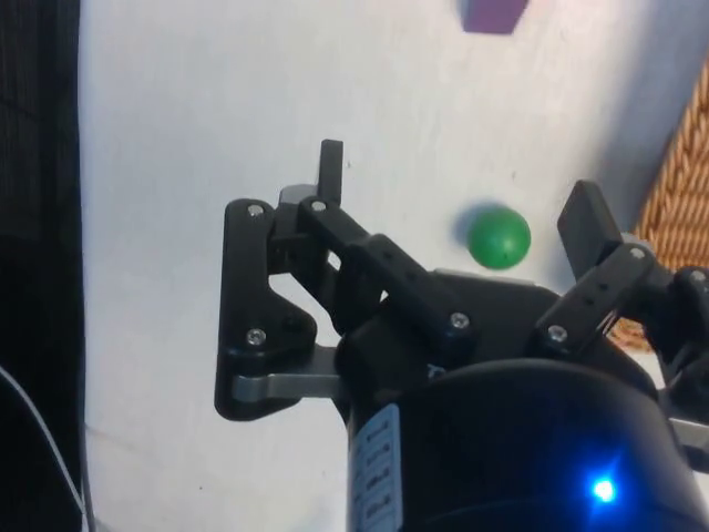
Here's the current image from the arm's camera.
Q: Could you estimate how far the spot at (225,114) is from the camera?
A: approx. 44.3 centimetres
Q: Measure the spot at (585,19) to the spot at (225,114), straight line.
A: approx. 22.9 centimetres
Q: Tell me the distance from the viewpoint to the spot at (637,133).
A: approx. 44.4 centimetres
